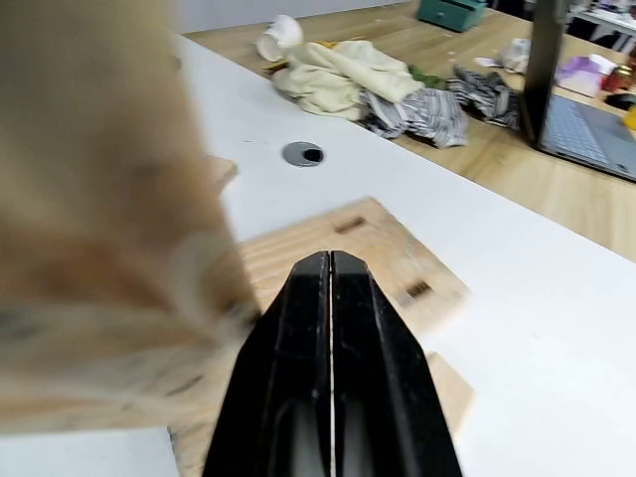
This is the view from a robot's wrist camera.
[INFO] lens-to-seat board at <368, 248> distance: 30.4 centimetres.
[INFO] the spot at pixel <107, 116> camera range: 6.1 centimetres.
[INFO] closest to lens, the spot at pixel <360, 295> or the spot at pixel <603, 186>: The spot at pixel <360, 295>.
